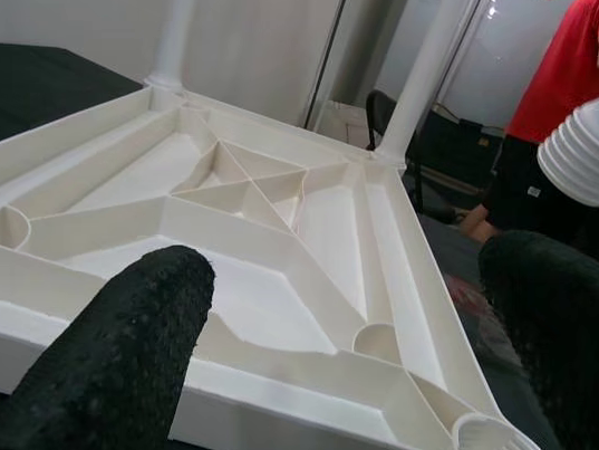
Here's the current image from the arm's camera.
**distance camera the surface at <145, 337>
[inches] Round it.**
3 in

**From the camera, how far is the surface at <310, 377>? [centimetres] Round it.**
22 cm

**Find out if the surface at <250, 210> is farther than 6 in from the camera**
yes

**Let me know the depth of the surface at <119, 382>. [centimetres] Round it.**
6 cm

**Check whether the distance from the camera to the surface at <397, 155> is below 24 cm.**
no

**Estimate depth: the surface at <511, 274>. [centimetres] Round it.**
9 cm

